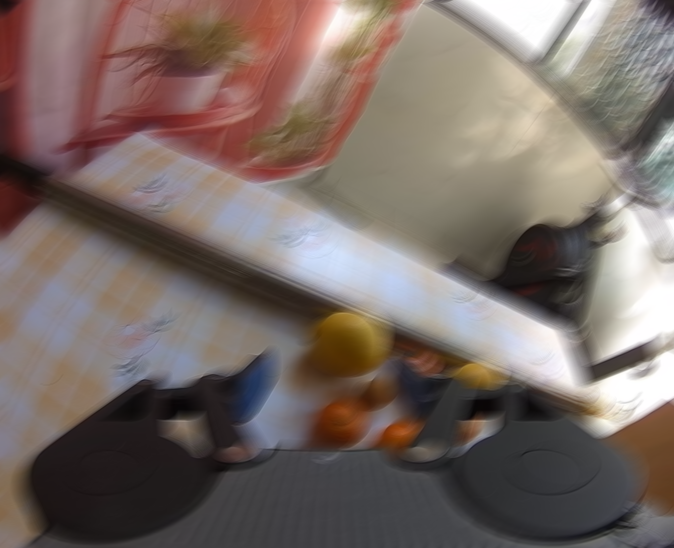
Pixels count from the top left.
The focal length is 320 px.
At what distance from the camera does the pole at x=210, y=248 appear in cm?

~27.4 cm

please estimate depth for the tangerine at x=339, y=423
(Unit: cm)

~21.7 cm

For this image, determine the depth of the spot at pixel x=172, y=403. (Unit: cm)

~8.7 cm

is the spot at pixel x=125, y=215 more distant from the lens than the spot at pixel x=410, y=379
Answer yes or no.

yes

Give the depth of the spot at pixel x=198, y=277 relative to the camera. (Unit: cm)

~27.8 cm

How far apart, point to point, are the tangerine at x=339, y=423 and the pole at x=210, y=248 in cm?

~18.8 cm

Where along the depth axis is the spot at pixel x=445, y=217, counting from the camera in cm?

~144.9 cm

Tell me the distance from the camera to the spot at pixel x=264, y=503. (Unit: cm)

~4.6 cm

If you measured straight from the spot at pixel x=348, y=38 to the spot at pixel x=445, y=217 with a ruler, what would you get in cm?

~99.3 cm

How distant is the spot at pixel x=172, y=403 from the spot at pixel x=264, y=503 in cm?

~5.7 cm

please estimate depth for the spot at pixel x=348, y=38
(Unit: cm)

~67.5 cm

